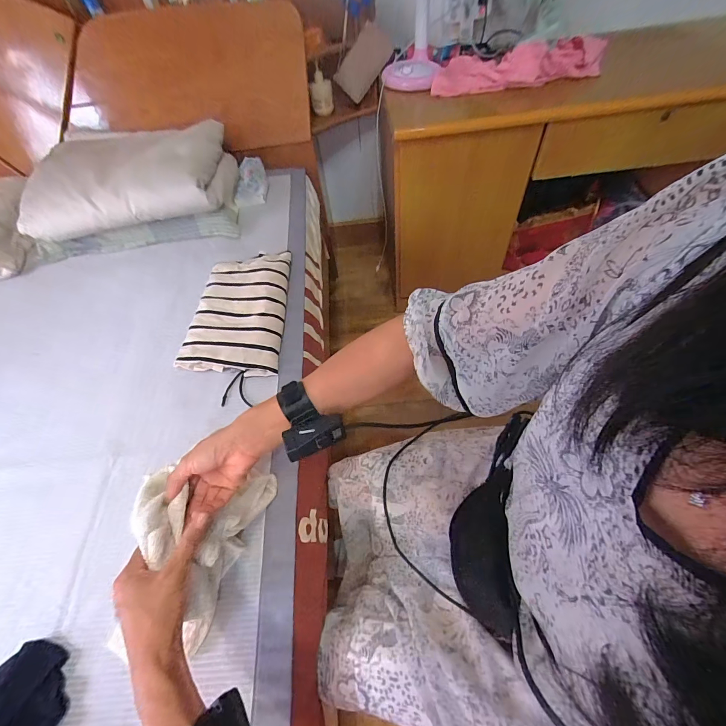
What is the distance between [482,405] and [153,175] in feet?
3.081

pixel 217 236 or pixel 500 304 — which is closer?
pixel 500 304

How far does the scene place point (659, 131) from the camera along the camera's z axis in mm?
834

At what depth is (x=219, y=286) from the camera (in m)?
0.796

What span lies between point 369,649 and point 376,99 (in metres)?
1.458

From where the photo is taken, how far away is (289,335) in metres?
0.738

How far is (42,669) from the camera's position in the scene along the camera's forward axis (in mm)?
459

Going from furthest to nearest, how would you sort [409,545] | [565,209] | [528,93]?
[565,209] → [528,93] → [409,545]

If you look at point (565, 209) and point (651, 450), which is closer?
point (651, 450)

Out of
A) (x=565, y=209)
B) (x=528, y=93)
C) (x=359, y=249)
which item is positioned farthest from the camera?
(x=359, y=249)

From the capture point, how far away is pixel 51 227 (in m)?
0.880

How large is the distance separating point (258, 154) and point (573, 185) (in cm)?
103.4

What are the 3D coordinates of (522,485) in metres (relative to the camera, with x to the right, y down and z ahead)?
(0.159, 0.121, 0.336)

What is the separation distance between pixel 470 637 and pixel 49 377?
93.5 cm

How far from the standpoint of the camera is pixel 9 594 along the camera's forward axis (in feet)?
1.720

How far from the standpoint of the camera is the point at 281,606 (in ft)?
1.592

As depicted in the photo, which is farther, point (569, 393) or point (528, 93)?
point (528, 93)

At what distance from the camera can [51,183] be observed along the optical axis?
864 mm

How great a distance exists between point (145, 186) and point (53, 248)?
35.7 cm

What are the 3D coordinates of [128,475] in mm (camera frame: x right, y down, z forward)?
(-422, 201, 608)

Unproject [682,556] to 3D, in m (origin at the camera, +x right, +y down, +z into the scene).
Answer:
(0.159, 0.096, 0.168)

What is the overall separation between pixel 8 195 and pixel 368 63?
117.2cm

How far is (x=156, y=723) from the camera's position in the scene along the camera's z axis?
0.844ft
